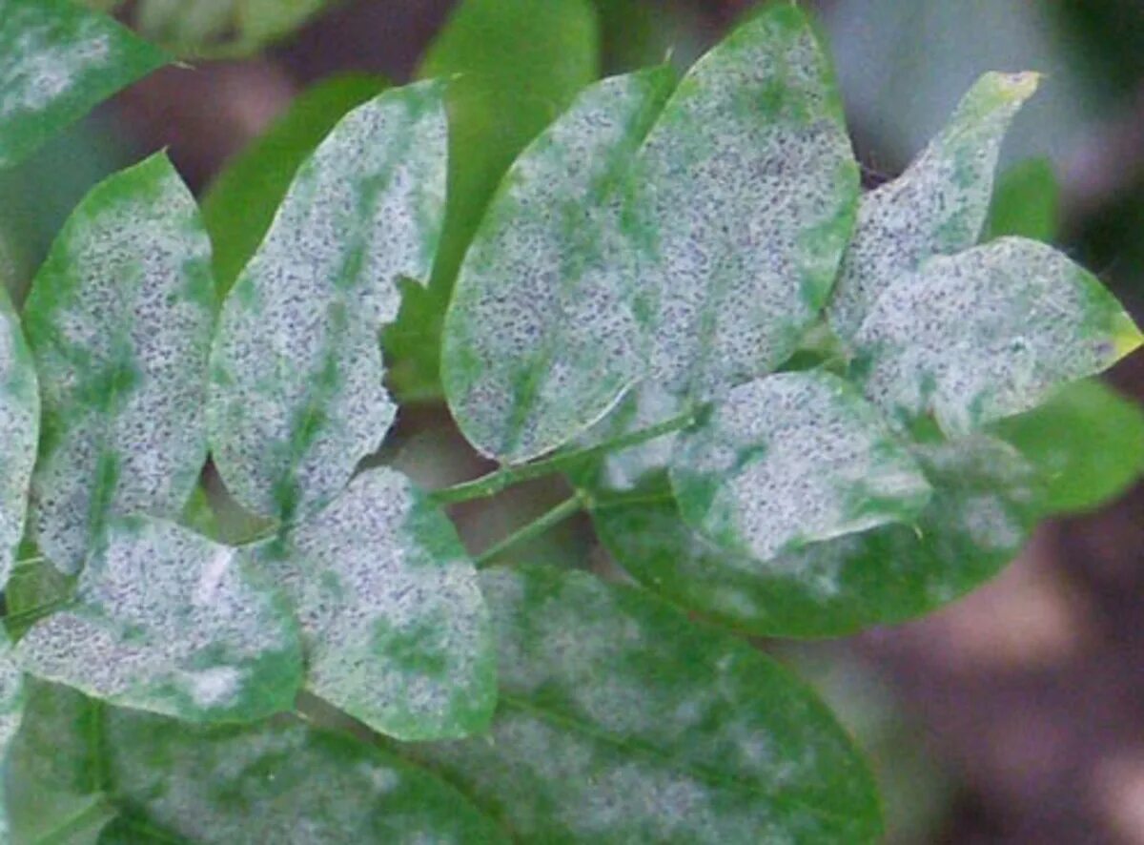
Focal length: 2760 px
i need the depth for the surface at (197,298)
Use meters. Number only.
0.20
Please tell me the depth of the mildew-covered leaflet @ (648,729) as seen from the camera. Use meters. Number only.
0.22
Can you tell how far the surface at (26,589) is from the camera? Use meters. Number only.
0.21
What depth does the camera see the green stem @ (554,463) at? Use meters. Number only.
0.21
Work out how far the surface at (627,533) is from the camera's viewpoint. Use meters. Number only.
0.23
